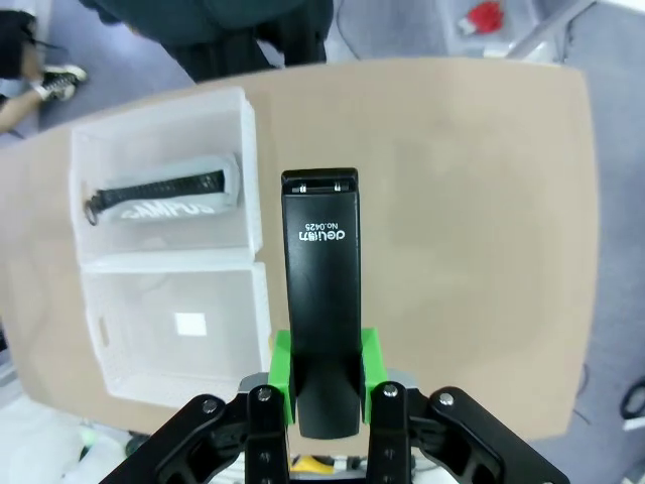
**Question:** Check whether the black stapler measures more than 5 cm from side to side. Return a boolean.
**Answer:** false

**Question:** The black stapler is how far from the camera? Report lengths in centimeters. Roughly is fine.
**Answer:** Depth: 12 cm.

